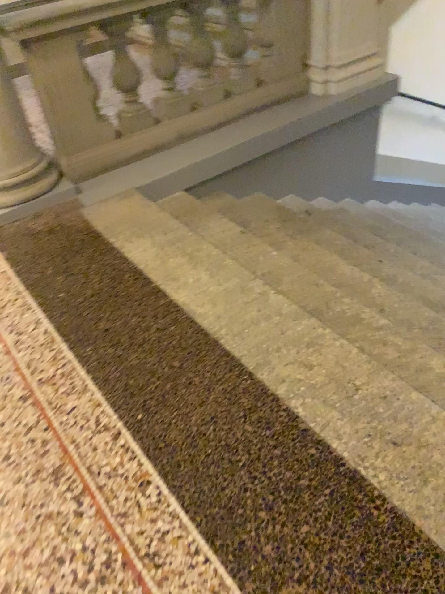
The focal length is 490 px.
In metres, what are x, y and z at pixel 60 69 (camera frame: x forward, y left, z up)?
(2.61, 0.86, 1.17)

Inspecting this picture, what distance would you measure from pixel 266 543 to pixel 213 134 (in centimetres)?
267

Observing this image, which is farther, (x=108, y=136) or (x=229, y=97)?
(x=229, y=97)

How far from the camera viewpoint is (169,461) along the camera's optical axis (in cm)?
149

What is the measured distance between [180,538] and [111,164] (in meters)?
2.28

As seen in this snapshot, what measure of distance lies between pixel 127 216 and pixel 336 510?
184cm

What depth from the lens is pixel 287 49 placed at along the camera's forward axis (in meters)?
3.53

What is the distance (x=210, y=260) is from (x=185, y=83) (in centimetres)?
262

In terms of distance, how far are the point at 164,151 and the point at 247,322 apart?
67.2 inches

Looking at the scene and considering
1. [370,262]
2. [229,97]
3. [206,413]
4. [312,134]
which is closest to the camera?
[206,413]

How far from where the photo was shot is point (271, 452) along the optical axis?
148cm

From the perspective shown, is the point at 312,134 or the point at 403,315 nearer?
the point at 403,315

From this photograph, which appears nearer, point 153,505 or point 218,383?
point 153,505

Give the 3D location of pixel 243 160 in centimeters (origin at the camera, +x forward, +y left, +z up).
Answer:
(333, -15, 89)

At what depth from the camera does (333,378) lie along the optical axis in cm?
168

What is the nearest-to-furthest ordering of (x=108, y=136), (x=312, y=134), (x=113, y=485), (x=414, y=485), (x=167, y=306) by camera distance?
1. (x=414, y=485)
2. (x=113, y=485)
3. (x=167, y=306)
4. (x=108, y=136)
5. (x=312, y=134)

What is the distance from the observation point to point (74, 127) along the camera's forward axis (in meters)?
2.80

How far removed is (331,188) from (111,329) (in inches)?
108

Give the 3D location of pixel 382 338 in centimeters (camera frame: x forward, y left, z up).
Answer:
(199, -65, -19)

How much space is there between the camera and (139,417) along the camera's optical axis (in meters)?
1.62

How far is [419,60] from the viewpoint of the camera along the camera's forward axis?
4.12 m

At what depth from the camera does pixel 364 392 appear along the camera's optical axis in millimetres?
1622

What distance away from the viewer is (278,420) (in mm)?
1565
